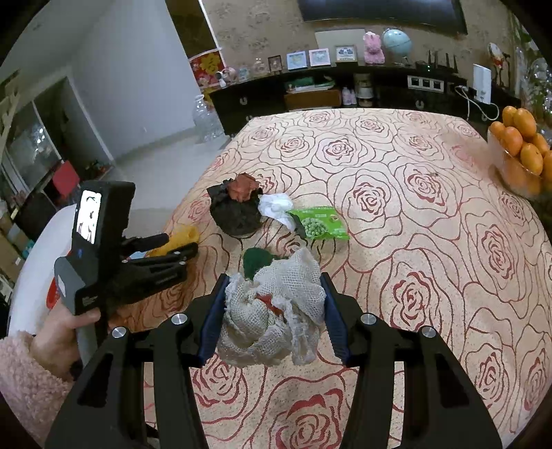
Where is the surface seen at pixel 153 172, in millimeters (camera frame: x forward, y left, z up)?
(1682, 1102, 500)

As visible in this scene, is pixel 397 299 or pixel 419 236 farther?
pixel 419 236

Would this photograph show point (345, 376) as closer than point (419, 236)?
Yes

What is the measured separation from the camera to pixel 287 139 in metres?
0.426

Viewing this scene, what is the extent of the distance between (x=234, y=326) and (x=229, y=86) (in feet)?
4.845

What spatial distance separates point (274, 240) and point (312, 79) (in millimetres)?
1293

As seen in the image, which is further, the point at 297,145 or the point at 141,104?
the point at 141,104

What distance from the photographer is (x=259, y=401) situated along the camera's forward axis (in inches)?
5.25

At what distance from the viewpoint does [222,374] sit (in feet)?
0.513

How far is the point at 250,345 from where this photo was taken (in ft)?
0.310

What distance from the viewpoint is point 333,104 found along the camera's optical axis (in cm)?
115.3

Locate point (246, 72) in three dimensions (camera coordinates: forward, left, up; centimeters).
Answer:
(117.8, 19.1, 106.9)

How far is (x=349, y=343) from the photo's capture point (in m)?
0.064

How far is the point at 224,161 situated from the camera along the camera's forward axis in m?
0.430

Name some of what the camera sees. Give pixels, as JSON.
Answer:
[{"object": "white mesh wad", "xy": [276, 311]}]

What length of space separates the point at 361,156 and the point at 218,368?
1.170 feet

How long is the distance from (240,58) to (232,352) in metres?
1.936

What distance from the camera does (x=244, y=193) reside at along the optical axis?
0.721ft
